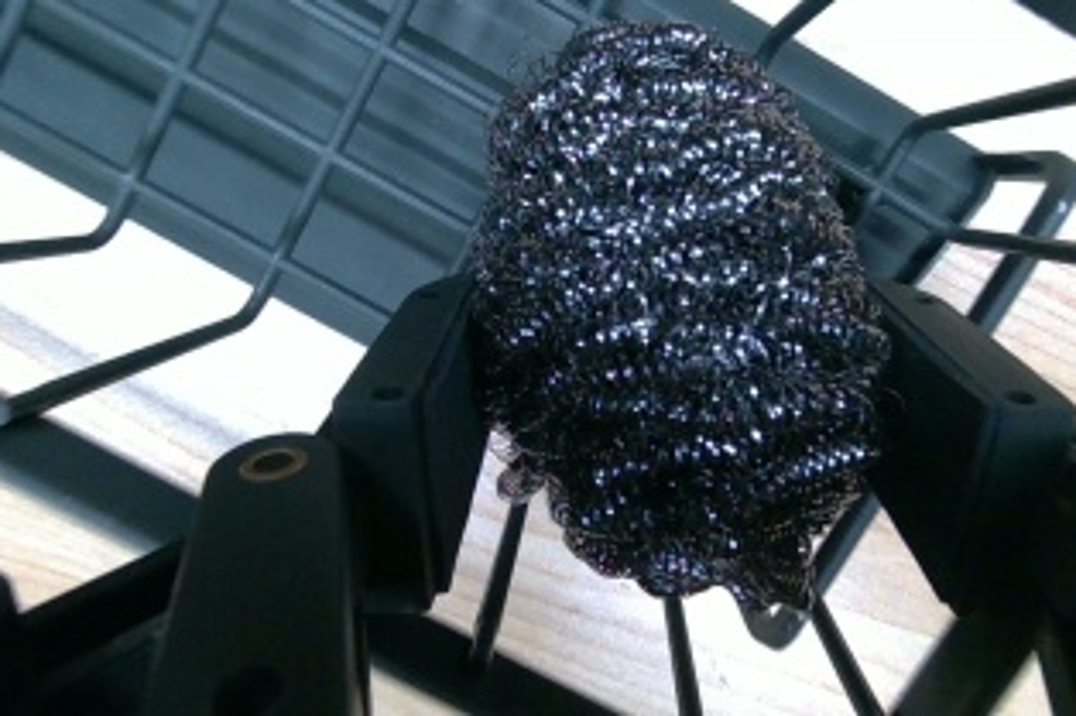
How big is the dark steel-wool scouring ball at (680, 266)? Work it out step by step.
Physical size ≈ 5.8 cm
Endpoints: (680, 25), (680, 594)
Size in the image = 594 − 25 = 569 px
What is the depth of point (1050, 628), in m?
0.07
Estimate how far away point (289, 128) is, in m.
0.14
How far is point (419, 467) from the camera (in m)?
0.07
